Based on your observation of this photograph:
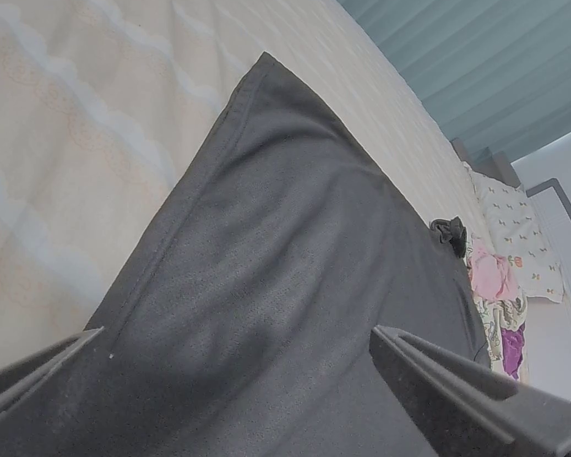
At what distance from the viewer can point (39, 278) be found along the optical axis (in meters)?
0.091

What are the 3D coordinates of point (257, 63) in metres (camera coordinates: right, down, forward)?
(-0.022, -0.157, 0.245)

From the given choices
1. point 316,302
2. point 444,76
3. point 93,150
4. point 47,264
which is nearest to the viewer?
point 47,264

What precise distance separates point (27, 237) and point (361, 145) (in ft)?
1.253

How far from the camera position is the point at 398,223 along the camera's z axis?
0.368 m

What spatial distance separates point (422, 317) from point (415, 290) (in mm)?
33

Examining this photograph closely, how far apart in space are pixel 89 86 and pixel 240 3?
11.17 inches

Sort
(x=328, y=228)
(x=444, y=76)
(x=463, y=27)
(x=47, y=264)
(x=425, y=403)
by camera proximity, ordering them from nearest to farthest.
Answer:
(x=425, y=403), (x=47, y=264), (x=328, y=228), (x=463, y=27), (x=444, y=76)

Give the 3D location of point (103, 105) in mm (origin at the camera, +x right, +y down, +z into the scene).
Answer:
(-102, -69, 132)

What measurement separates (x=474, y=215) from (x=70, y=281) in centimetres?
121.4

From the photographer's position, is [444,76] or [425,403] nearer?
[425,403]

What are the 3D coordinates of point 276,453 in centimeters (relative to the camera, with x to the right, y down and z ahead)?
(0.0, 12.5, 13.8)

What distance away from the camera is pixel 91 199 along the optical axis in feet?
0.381

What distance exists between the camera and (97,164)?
123mm

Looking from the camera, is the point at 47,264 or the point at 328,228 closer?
the point at 47,264

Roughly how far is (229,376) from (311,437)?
0.076 metres

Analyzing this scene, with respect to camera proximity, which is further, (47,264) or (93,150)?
(93,150)

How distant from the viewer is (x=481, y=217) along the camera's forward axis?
45.18 inches

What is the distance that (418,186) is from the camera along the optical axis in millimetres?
529

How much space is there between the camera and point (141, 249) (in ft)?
0.417

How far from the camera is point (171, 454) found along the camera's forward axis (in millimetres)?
101

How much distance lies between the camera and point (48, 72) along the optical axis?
10.9 centimetres

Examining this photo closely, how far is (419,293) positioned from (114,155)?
0.355m
